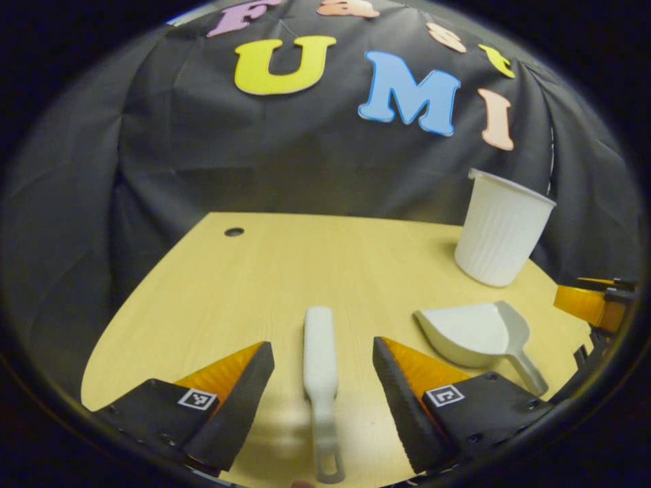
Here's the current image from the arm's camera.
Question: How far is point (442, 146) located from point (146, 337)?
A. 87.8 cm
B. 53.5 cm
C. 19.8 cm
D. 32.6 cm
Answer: A. 87.8 cm

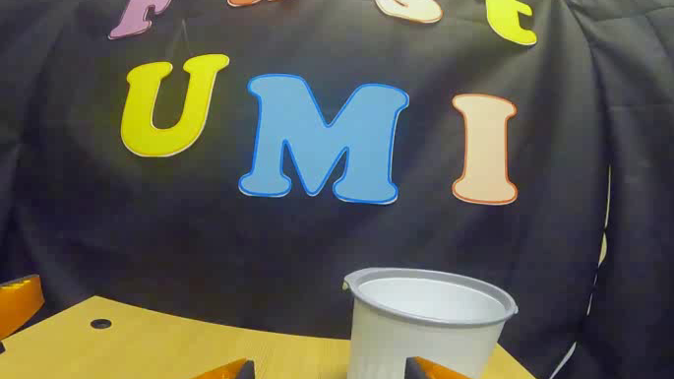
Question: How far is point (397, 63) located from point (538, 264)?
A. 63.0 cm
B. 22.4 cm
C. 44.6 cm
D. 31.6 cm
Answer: A. 63.0 cm

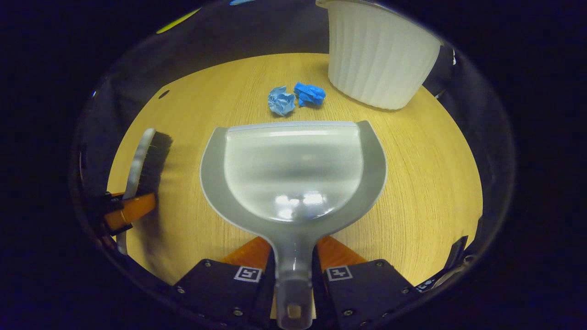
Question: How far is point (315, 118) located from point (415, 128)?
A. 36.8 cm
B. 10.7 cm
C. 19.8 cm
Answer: C. 19.8 cm

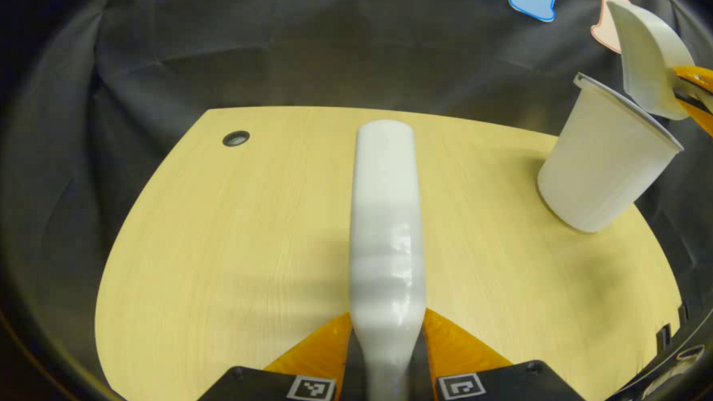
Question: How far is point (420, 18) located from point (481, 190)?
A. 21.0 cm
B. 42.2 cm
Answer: B. 42.2 cm

